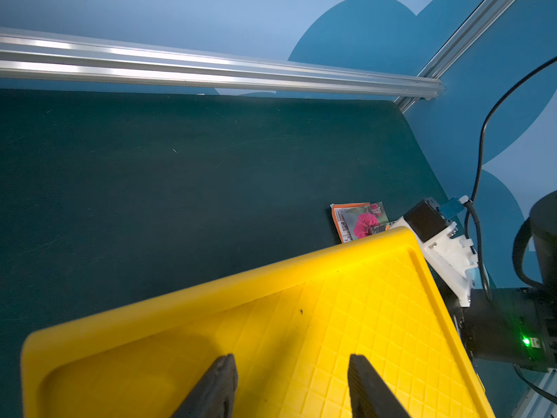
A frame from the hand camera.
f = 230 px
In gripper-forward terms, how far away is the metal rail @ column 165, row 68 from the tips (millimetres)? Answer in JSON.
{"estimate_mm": 310}
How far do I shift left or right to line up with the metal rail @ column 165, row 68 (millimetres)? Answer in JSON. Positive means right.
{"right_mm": -175}
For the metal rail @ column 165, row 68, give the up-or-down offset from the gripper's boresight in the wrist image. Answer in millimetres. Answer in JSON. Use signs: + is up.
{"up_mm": 115}
